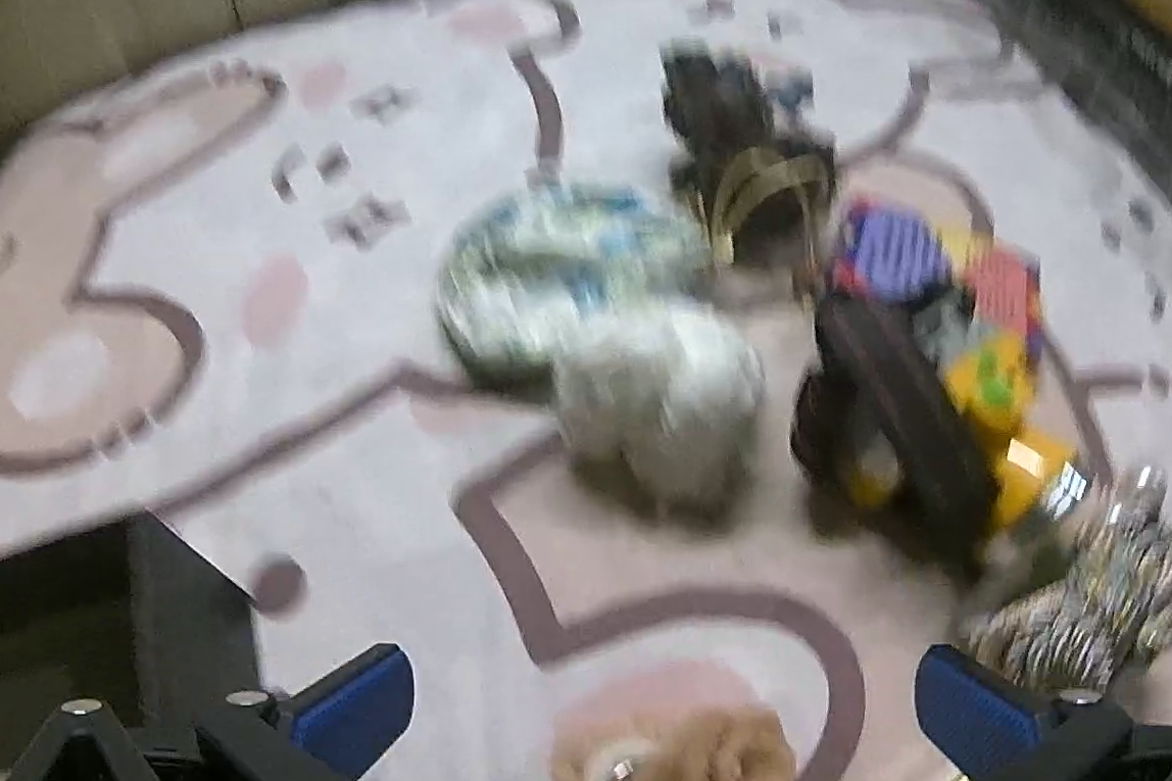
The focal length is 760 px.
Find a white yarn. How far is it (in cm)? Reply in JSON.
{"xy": [656, 386], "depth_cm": 21.7}
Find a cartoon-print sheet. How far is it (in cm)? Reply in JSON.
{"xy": [186, 316], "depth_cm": 27.8}
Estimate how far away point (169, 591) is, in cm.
16.3
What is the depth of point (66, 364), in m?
0.27
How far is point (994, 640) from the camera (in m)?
0.21
